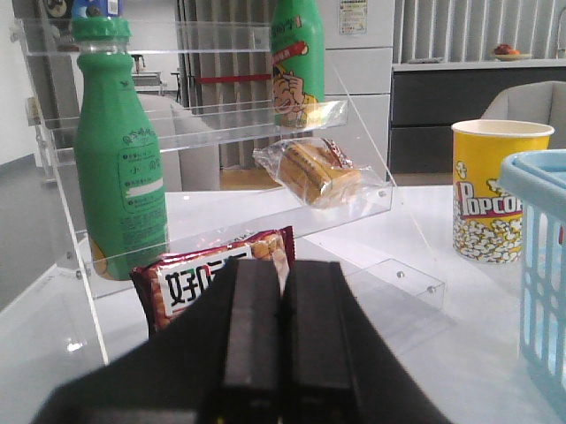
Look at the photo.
Which lies at a shorter distance from the camera: point [310, 205] or point [107, 270]? point [107, 270]
Checking: how far is point [291, 246] from point [126, 37]? around 8.6 inches
How far is point [327, 193] away from point [138, 352]? around 14.9 inches
Could you estimate how far point [291, 246] is from the camera? around 15.6 inches
What distance is there between point [107, 270] and point [310, 205]? around 7.9 inches
please estimate depth for point [220, 139] around 17.9 inches
Camera-to-point [126, 37] range? around 12.9 inches
